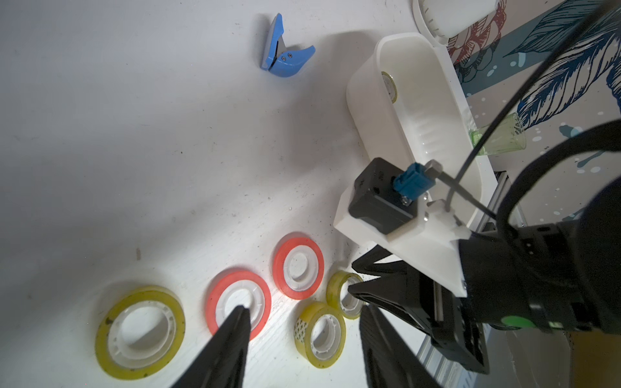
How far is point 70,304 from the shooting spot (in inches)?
5.21

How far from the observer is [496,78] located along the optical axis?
535mm

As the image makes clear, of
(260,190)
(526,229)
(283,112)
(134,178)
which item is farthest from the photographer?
(283,112)

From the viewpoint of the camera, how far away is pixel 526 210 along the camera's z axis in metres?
0.611

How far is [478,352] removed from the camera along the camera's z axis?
141 millimetres

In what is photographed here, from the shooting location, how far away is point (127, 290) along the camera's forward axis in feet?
0.484

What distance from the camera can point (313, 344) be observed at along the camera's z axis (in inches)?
8.42

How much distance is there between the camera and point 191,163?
18.1cm

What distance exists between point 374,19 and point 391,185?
36.4 centimetres

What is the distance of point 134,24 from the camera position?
174 mm

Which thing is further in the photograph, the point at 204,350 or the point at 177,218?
the point at 177,218

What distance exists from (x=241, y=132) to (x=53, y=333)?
0.176 metres

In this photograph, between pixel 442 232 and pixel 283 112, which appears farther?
pixel 283 112

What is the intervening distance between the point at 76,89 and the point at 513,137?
2.141ft

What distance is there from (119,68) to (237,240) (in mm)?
153

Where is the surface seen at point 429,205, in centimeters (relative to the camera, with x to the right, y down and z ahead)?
(7.3, 0.9, 13.0)

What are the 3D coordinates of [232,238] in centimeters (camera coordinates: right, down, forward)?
(-6.4, 4.0, 18.9)
